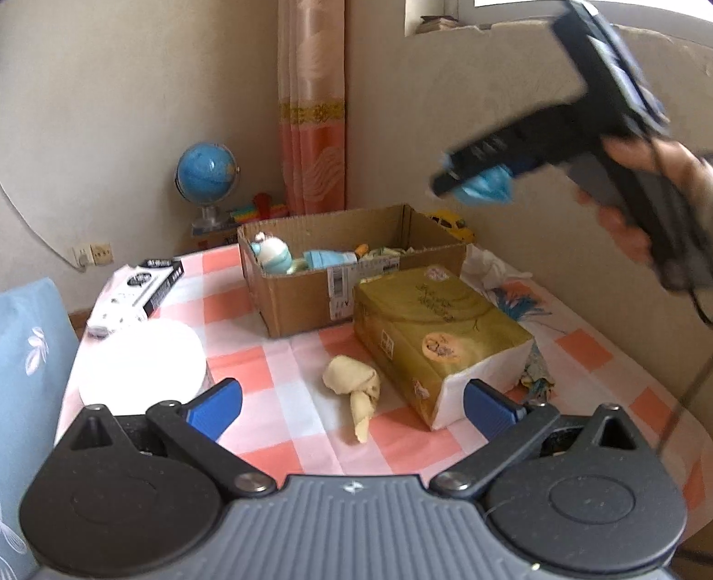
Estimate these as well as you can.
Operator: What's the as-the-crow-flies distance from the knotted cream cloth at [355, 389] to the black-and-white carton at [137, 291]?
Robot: 29.5 centimetres.
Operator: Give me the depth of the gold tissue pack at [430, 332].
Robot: 23.8 centimetres.
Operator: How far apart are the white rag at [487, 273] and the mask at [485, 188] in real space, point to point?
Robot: 16.0 centimetres.
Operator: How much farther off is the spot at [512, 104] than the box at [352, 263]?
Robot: 8.0 centimetres.
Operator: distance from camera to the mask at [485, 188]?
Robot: 25.3 centimetres.
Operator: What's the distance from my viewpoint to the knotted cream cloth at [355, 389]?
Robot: 24.6 centimetres.
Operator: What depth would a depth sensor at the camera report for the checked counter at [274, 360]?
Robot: 29.7 centimetres.
